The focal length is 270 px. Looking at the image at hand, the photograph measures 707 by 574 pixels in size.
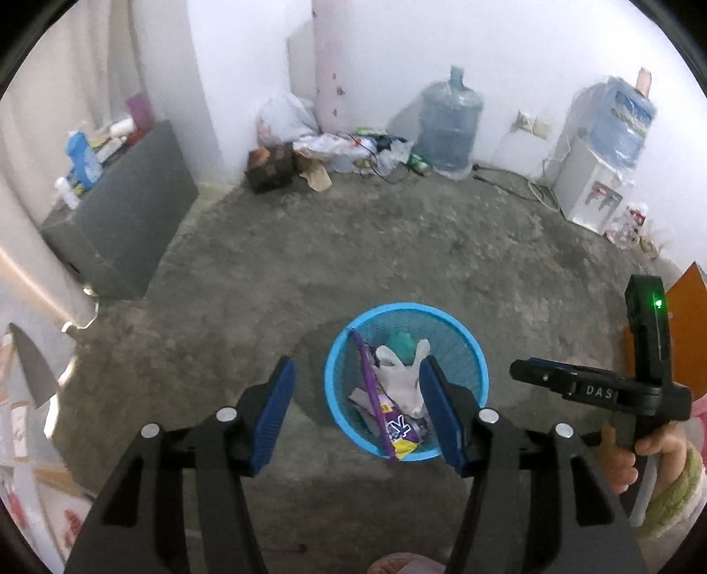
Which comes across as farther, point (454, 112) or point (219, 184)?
point (219, 184)

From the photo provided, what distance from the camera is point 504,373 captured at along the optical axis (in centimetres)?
57.3

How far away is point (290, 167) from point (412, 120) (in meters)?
0.584

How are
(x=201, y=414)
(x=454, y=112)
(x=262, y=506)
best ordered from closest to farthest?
(x=262, y=506) < (x=201, y=414) < (x=454, y=112)

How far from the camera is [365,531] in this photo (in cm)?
40.3

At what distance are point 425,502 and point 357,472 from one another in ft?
0.528

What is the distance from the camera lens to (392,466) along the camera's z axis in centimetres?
48.1

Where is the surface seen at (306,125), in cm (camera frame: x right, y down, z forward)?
(-20.3, -75.2, 99.8)

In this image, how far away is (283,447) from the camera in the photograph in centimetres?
49.8

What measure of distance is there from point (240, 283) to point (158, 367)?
335 mm

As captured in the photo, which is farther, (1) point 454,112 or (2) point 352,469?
(1) point 454,112

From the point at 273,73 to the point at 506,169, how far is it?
1158mm

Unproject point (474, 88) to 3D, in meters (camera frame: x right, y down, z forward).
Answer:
(0.489, -0.858, 0.782)

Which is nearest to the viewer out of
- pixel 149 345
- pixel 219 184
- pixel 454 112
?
pixel 149 345

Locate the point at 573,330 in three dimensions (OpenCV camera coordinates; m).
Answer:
(0.664, 0.097, 0.625)

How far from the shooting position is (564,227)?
2.823ft

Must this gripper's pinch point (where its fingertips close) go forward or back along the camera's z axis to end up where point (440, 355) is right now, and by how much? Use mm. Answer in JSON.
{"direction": "forward", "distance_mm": 302}

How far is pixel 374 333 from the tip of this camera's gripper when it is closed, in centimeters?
32.1

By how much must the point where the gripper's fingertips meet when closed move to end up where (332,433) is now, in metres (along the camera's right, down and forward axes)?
(-0.043, 0.246, 0.388)

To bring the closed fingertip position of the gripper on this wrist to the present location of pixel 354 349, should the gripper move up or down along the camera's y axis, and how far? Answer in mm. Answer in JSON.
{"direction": "down", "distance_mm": 44}

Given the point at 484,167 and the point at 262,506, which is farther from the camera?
the point at 484,167

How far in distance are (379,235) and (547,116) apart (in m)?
0.979

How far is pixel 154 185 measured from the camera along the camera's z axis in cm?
66.8

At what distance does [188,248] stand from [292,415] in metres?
0.644

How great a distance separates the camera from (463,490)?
0.443 meters

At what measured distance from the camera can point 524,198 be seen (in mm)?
938

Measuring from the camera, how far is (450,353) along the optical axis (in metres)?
0.418
